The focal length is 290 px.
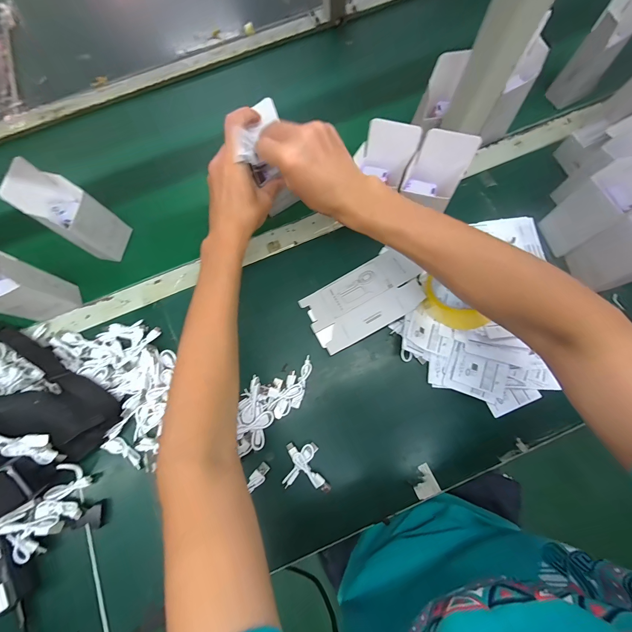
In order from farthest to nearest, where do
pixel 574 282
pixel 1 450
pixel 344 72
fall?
1. pixel 344 72
2. pixel 1 450
3. pixel 574 282

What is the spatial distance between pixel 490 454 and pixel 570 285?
27.3cm

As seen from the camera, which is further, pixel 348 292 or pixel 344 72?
pixel 344 72

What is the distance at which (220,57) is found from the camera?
1.954 feet

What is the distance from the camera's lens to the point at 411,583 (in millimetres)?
427

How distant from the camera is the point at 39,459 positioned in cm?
37.6

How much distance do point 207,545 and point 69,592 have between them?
312mm

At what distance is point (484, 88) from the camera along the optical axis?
0.342 m

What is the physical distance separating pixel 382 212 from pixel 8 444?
20.54 inches

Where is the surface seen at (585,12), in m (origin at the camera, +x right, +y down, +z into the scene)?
(0.399, -0.450, 0.436)

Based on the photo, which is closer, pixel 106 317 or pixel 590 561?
pixel 590 561

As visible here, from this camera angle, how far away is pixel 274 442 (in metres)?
0.397

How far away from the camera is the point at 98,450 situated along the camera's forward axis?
0.396 metres

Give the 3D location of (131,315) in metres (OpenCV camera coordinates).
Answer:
(-0.280, -0.001, 0.447)

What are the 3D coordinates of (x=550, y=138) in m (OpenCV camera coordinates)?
(0.396, -0.301, 0.497)

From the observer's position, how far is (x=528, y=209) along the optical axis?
0.462 m

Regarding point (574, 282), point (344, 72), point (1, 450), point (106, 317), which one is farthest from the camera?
point (344, 72)

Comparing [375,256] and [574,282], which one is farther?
[375,256]

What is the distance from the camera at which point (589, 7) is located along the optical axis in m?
0.429

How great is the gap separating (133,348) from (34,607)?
0.320m

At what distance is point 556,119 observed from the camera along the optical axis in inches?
19.78

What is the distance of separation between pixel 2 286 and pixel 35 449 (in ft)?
0.698

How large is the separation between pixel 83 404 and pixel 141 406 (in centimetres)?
6.4
